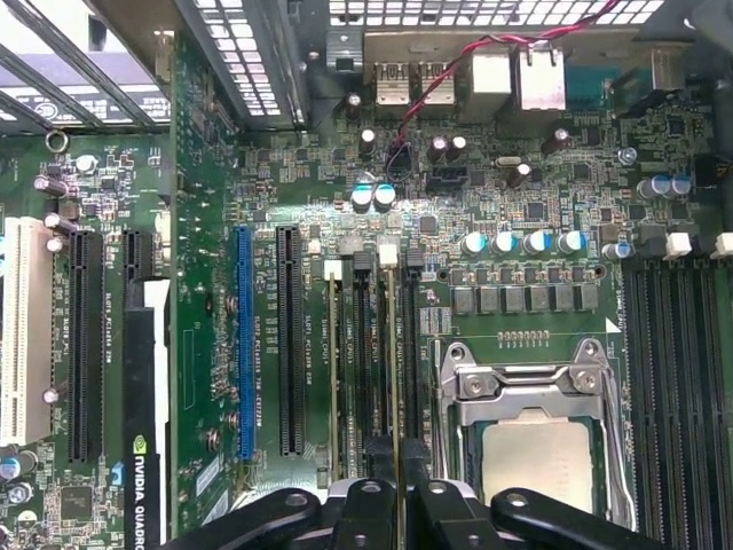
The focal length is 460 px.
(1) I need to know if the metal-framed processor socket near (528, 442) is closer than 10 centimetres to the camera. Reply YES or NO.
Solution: NO
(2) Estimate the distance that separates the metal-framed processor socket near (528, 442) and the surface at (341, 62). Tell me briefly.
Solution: Just about 16 centimetres.
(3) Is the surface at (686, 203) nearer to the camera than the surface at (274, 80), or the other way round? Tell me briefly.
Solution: The surface at (274, 80) is closer.
